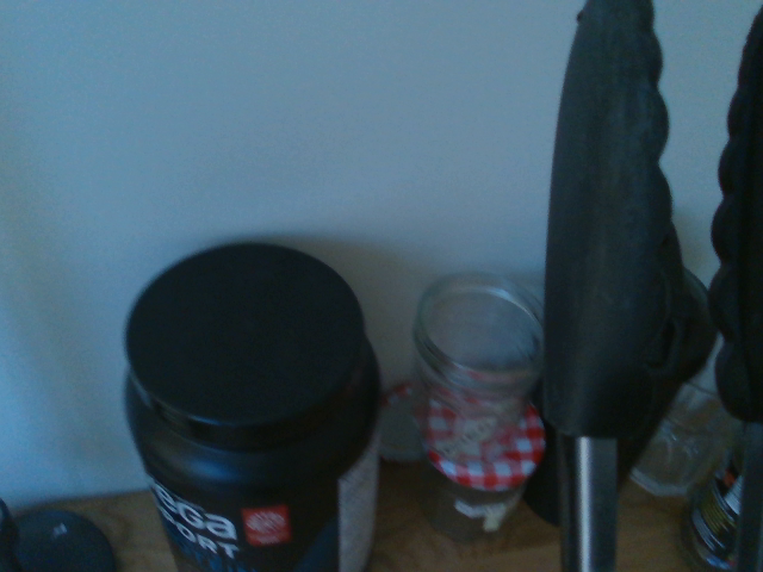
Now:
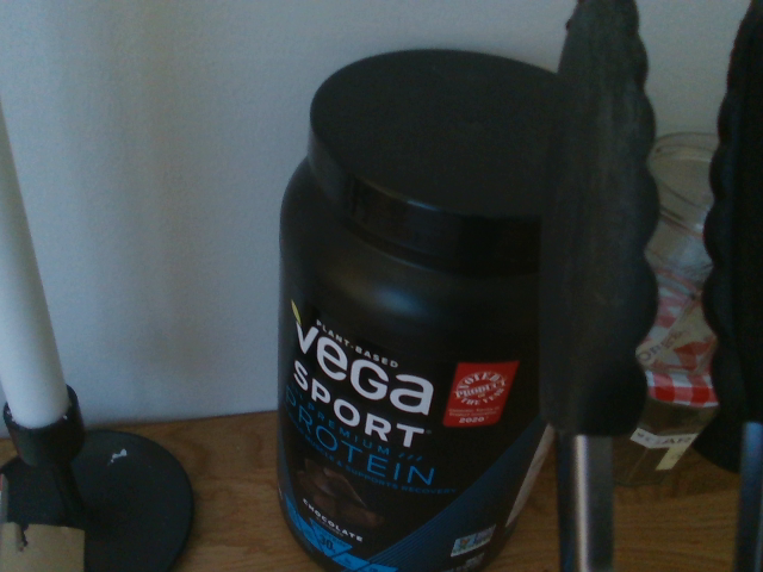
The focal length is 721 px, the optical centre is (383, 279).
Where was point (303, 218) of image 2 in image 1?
[137, 405]
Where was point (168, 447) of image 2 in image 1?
[98, 520]
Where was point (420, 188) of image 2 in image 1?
[196, 405]
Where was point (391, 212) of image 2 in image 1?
[178, 421]
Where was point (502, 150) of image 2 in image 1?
[268, 361]
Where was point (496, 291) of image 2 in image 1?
[260, 466]
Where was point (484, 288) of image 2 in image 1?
[251, 464]
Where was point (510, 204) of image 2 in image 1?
[257, 415]
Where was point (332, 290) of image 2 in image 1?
[155, 459]
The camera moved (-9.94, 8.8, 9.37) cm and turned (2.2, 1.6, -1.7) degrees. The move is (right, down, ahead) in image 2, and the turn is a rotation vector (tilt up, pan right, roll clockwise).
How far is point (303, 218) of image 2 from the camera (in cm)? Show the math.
In image 1: (137, 405)
Lens distortion: small
Corrected for the turn = (137, 405) rotated by (-2.2, -1.6, 1.7) degrees = (108, 427)
Disparity in y = 427 - 218 = 209 px
Pixels from centre = 427 - 279 = 148 px
Depth = (focal length * move down - pixels from centre * move ahead) / disparity = (721 * 8.8 - 148 * 9.37) / 209 = (6344.8 - 1386.76) / 209 = 4958.04 / 209 = 23.7 cm
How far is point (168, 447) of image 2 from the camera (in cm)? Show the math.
In image 1: (98, 520)
Lens distortion: small
Corrected for the turn = (98, 520) rotated by (-2.2, -1.6, 1.7) degrees = (63, 545)
Disparity in x = 63 - 168 = -105 px
Pixels from centre = 63 - 383 = -320 px
Depth = (focal length * move right - pixels from centre * move ahead) / disparity = (721 * (-9.94) - (-320) * 9.37) / (-105) = (-7166.74 - (-2998.4)) / (-105) = -4168.34 / (-105) = 39.7 cm
